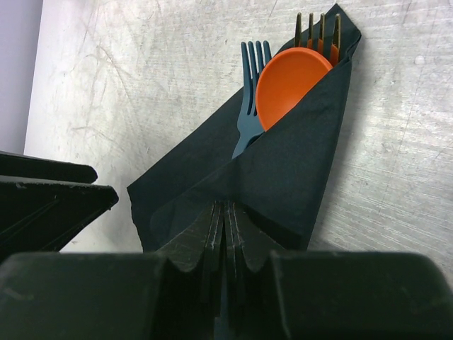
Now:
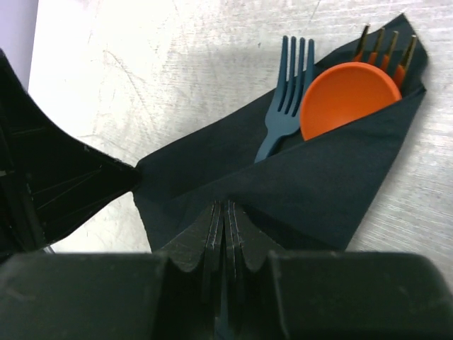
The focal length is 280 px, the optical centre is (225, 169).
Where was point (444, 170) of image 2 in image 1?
[372, 158]
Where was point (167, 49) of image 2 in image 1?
[150, 46]
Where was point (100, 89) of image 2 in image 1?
[93, 83]
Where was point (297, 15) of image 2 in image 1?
[258, 14]
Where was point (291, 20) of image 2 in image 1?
[253, 18]
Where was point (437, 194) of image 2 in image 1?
[366, 181]
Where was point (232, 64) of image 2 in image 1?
[203, 60]
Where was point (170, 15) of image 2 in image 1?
[153, 13]
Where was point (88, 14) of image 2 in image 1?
[85, 11]
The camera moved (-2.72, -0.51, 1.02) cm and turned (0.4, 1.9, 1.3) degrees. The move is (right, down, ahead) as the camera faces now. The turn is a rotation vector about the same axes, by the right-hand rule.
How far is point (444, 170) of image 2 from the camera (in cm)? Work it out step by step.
Same point in image 1: (372, 158)
Lens distortion: small
Without the rotation = (372, 158) rotated by (-0.4, -1.9, -1.3) degrees = (360, 157)
Parallax in x = 360 − 444 = -84 px
Pixels from centre = 360 − 225 = 135 px
Depth = (focal length × move right − pixels from centre × move ahead) / parallax = (280 × (-2.72) − 135 × 1.02) / (-84) = (-761.6 − 137.7) / (-84) = -899.3 / (-84) = 10.7 cm
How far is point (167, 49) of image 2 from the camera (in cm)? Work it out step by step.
Same point in image 1: (150, 46)
Lens distortion: small
Without the rotation = (150, 46) rotated by (-0.4, -1.9, -1.3) degrees = (137, 49)
Parallax in x = 137 − 167 = -30 px
Pixels from centre = 137 − 225 = -88 px
Depth = (focal length × move right − pixels from centre × move ahead) / parallax = (280 × (-2.72) − (-88) × 1.02) / (-30) = (-761.6 − (-89.76)) / (-30) = -671.84 / (-30) = 22.4 cm
